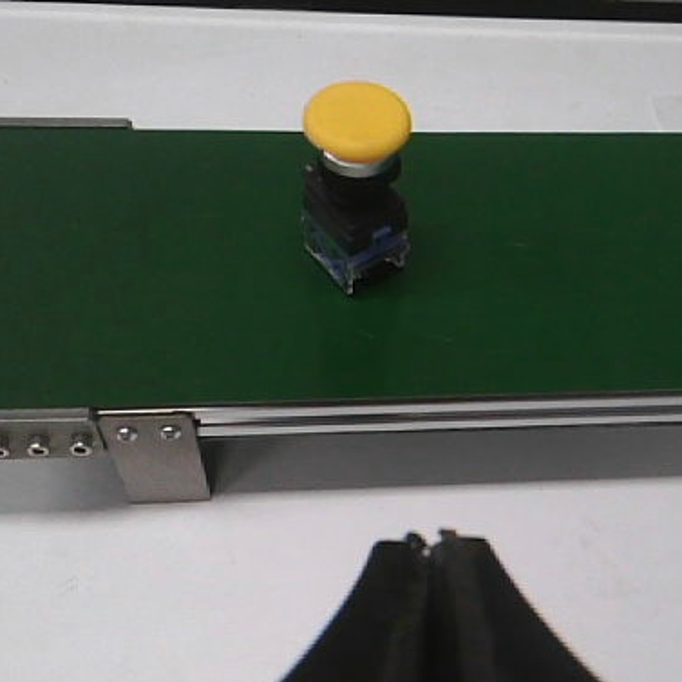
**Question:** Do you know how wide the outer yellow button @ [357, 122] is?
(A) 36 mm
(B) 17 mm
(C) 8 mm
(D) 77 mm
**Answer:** A

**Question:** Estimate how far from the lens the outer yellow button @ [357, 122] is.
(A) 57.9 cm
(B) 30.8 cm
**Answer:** B

